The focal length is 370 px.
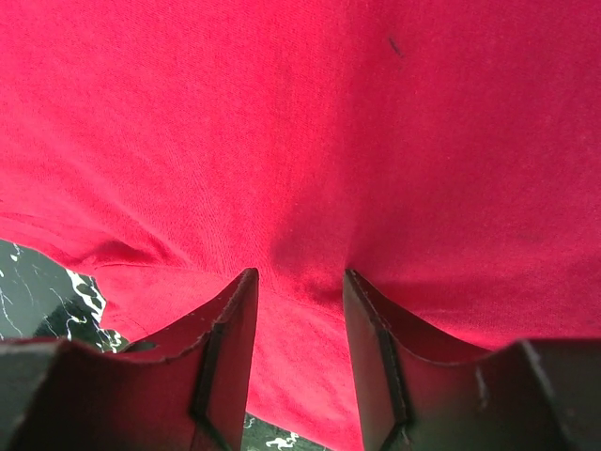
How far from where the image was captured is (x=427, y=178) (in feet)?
0.386

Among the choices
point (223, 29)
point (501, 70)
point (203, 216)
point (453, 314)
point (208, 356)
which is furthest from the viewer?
point (203, 216)

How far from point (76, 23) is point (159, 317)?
147mm

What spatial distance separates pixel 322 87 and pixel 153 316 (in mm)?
164

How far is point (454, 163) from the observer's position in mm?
112

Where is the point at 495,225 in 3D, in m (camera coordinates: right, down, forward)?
(0.061, -0.001, 0.117)

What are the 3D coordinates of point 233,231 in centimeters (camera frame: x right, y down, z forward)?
(-3.1, 0.1, 15.9)

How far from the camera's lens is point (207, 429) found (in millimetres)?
73

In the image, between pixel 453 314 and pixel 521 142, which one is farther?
pixel 453 314

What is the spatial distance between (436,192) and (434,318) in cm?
5.2

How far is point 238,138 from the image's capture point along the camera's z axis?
0.136 metres

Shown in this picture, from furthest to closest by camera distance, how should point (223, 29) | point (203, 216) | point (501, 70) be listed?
point (203, 216)
point (223, 29)
point (501, 70)

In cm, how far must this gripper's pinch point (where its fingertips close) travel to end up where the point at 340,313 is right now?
2.6

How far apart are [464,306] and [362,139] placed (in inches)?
2.83

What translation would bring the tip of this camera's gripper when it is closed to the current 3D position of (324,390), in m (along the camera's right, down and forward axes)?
(0.012, 0.064, 0.041)

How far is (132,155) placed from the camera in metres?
0.159

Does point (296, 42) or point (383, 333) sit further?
point (296, 42)

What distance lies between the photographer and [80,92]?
0.152 metres

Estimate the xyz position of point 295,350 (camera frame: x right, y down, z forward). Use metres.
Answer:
(-0.005, 0.061, 0.185)

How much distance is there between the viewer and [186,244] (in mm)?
170

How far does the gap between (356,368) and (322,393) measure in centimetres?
8.5

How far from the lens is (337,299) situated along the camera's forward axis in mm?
154

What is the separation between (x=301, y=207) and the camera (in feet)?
0.461

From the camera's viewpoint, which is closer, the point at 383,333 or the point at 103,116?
the point at 383,333

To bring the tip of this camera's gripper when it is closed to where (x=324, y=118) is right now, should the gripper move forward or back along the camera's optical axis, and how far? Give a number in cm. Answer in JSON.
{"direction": "back", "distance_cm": 2.9}

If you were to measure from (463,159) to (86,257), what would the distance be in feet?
0.667

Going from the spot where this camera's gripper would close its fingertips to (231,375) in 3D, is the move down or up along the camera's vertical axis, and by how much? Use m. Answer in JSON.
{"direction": "down", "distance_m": 0.018}
